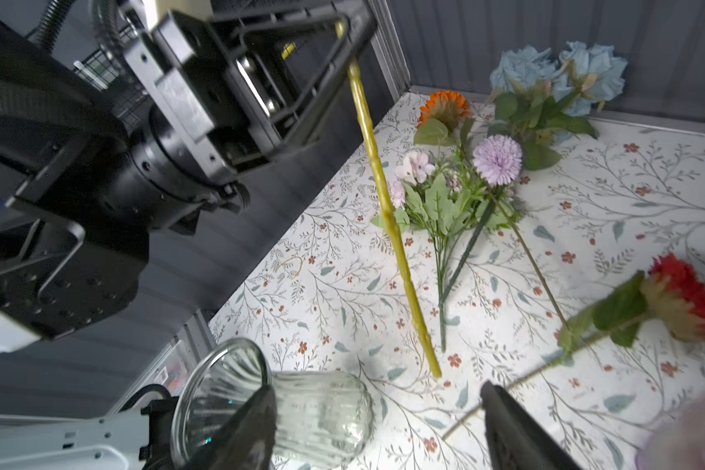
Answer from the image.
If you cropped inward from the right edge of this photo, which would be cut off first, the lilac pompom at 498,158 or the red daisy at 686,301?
the red daisy
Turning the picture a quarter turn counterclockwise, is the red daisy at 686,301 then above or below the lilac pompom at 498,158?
above
